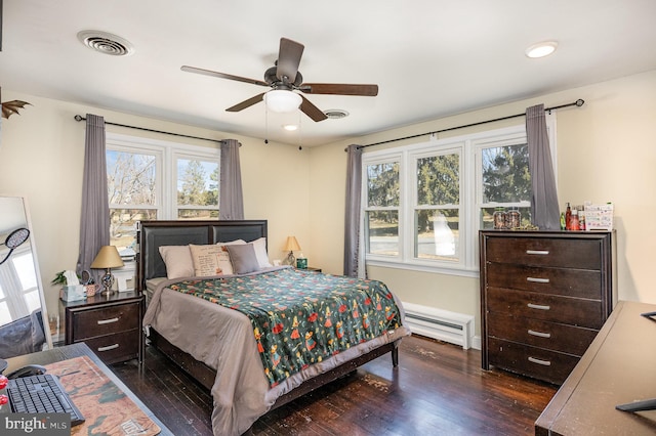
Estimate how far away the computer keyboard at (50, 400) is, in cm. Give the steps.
Endpoints: (8, 400), (83, 416)
Actual size ≈ 23.5 cm
Size in the image = √((83 − 8)² + (416 − 400)²) = 77 px
Focal length ≈ 340 px
Depth = focal length × actual size / size in the image = 340 × 23.5 / 77 = 103.8 cm
